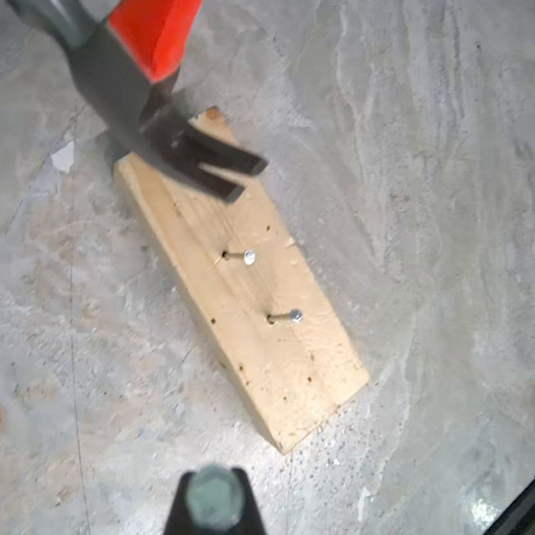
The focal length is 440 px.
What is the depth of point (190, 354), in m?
0.31
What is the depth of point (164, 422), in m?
0.30
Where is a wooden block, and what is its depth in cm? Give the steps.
Position in the image: (294, 365)
Opposite edges: (194, 311), (299, 249)
Size in the image = √((299 - 194)² + (311 - 249)²) = 122 px
True size ≈ 8.0 cm
Distance = focal length · true size / size in the image = 440 · 8.0 / 122 = 28.9 cm
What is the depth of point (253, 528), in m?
0.08
